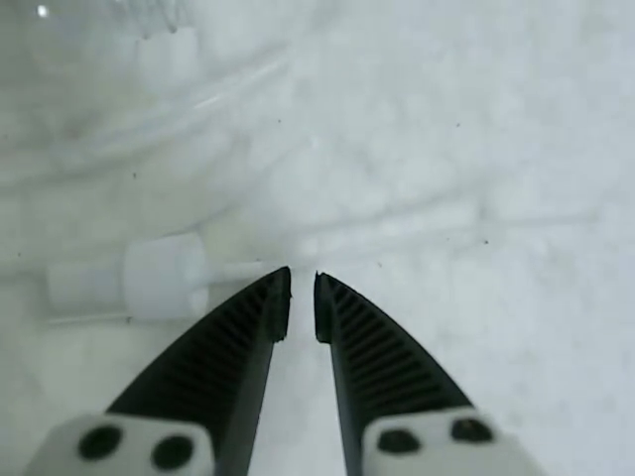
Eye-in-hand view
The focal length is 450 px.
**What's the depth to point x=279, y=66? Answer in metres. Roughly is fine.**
0.16 m

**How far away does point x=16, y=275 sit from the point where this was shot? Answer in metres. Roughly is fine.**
0.15 m

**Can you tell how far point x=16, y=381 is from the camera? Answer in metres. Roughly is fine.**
0.15 m

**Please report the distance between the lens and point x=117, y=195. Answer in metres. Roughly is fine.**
0.15 m

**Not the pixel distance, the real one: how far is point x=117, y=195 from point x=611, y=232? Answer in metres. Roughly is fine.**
0.19 m

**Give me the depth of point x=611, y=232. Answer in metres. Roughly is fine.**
0.18 m

